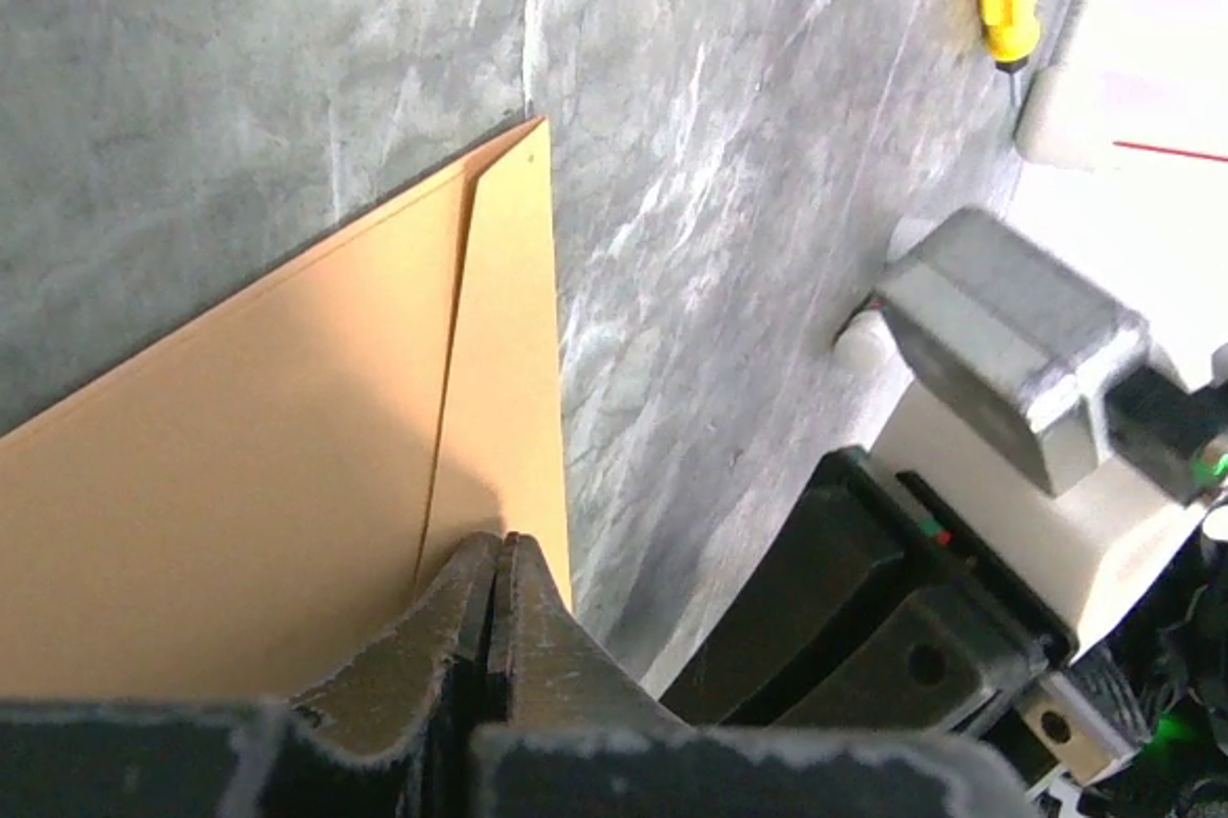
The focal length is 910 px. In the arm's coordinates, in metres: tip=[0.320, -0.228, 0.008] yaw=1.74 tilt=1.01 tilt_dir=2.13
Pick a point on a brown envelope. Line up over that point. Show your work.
Brown envelope: pixel (180, 540)
Where the gripper would land: (476, 537)
Error right in the image: about -0.052 m
Error up in the image: about 0.033 m
Image right, in the arm's axes = (cos(yaw), sin(yaw)) = (cos(1.74), sin(1.74)) = (-0.168, 0.986)
Image up, in the arm's axes = (-sin(yaw), cos(yaw)) = (-0.986, -0.168)
Move = error right * image right + error up * image up = -0.052 * (-0.168, 0.986) + 0.033 * (-0.986, -0.168) = (-0.024, -0.057) m
Goal = tip + move = (0.320, -0.228) + (-0.024, -0.057) = (0.296, -0.285) m
Length of the move = sqrt((-0.024)^2 + (-0.057)^2) = 0.062 m
Lined up before the move (within 0.02 m)? 0.062 >= 0.02, so no
